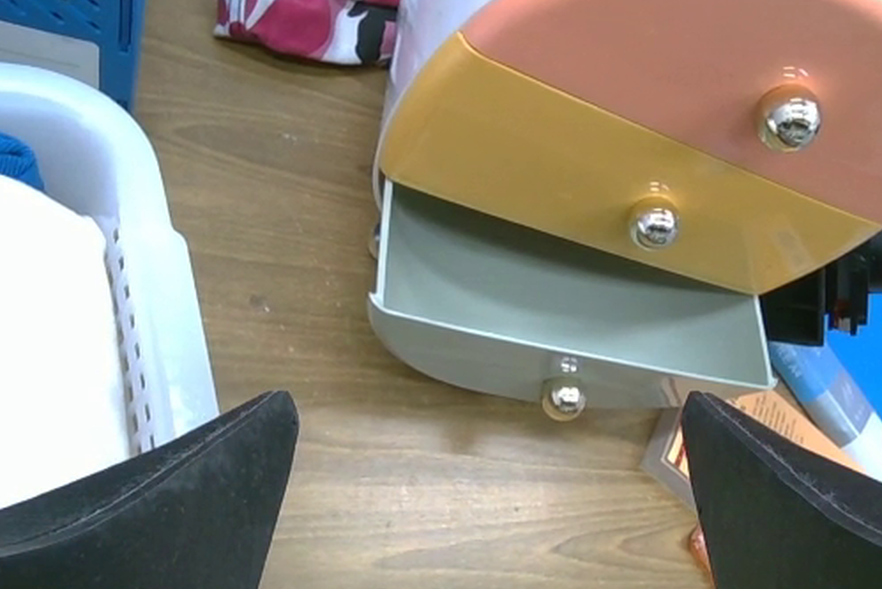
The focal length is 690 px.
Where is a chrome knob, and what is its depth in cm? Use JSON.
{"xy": [789, 108], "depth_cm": 23.5}
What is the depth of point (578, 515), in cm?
38.9
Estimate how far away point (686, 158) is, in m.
0.270
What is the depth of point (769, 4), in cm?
21.2
